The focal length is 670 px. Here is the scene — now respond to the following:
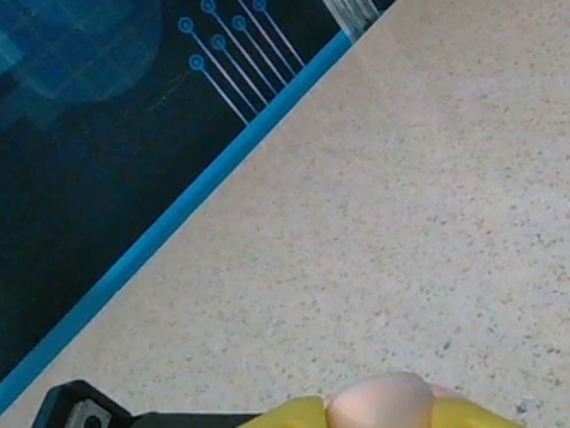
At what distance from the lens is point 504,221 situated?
1.350 feet

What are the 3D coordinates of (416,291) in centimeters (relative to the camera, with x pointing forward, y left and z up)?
(41.5, -8.3, -4.9)

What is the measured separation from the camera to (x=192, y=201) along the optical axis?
0.77 metres

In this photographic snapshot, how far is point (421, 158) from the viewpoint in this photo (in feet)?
1.72

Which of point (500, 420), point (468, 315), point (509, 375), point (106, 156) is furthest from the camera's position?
point (106, 156)

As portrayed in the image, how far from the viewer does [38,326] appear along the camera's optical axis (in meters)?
0.73

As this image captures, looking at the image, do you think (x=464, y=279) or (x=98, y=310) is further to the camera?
(x=98, y=310)

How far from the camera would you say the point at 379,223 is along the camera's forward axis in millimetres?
494

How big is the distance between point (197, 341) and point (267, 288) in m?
0.07

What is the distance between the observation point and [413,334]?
391 mm

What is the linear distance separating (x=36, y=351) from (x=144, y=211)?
18.1 centimetres

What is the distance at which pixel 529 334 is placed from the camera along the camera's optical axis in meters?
0.34

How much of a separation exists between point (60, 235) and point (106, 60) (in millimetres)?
190

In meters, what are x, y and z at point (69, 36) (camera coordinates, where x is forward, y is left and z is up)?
(0.712, 0.219, 0.183)

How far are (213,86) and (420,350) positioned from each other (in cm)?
50.6

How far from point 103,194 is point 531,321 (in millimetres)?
527

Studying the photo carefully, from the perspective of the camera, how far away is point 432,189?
485 mm

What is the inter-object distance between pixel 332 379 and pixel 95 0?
50.4 cm

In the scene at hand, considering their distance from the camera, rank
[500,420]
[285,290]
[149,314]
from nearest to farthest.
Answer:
[500,420] < [285,290] < [149,314]

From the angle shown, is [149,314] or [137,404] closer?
[137,404]

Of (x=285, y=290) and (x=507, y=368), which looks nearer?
(x=507, y=368)

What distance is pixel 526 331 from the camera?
0.34m

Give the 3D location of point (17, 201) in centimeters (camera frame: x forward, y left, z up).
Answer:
(70.8, 26.5, 1.4)
